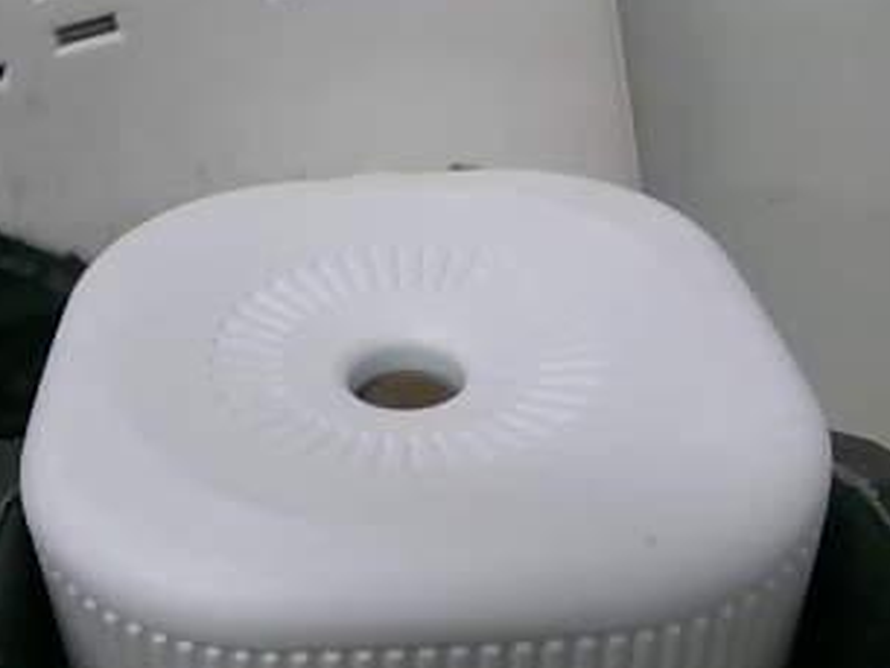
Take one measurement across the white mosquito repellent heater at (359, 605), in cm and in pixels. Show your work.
Physical size ≈ 4.9 cm
Opposite edges: (53, 605), (801, 605)
Size in pixels = 801 - 53 = 748 px
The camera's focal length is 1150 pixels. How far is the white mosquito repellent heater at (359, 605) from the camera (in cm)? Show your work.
Depth = focal length × physical size / size in pixels = 1150 × 4.9 / 748 = 7.5 cm
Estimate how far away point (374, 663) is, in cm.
6.6
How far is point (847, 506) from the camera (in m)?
0.078
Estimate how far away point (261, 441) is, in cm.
7.7
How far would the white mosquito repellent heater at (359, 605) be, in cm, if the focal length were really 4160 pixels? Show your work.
Depth = focal length × physical size / size in pixels = 4160 × 4.9 / 748 = 27.3 cm
